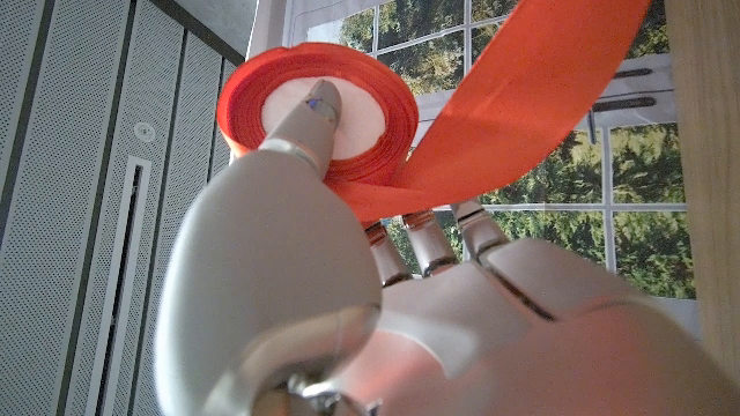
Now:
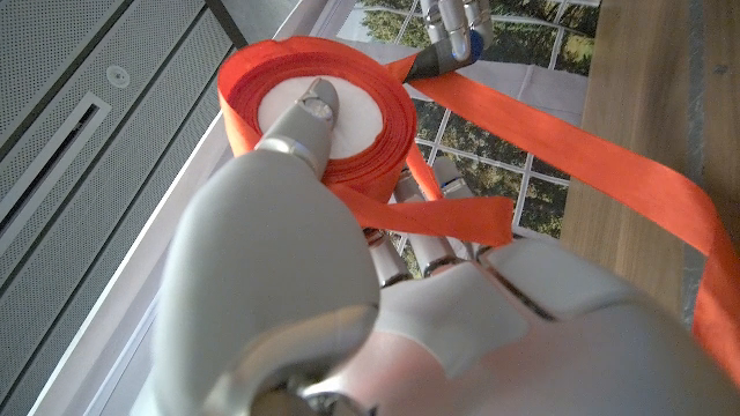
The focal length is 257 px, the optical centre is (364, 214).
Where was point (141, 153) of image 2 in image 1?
[190, 192]
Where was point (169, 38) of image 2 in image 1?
[169, 77]
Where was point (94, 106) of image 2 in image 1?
[138, 167]
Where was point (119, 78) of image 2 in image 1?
[146, 132]
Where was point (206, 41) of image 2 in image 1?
[200, 64]
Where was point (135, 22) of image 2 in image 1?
[137, 75]
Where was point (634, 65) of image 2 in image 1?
out of view
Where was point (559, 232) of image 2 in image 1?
[666, 45]
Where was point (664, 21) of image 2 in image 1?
out of view
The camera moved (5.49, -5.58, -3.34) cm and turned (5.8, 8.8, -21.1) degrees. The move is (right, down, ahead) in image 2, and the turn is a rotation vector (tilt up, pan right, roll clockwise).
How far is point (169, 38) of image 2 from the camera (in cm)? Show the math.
Match in image 1: (169, 77)
Lens distortion: small, but non-square pixels can throw off triangulation
Depth ≈ 114.6 cm
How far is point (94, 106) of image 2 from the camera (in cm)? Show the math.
Match in image 1: (138, 167)
Lens distortion: small, but non-square pixels can throw off triangulation
Depth ≈ 98.1 cm
